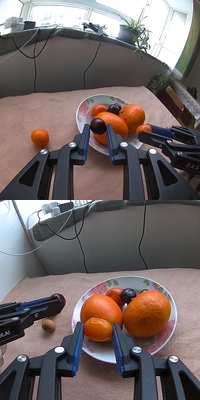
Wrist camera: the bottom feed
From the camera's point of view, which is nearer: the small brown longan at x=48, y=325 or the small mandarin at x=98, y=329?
the small mandarin
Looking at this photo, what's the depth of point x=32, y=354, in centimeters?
approximately 20.9 cm
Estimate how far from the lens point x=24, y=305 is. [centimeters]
approximately 15.3 cm
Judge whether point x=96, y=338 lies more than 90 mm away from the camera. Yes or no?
yes
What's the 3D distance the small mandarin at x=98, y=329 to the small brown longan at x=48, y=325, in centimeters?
approximately 16.4 cm
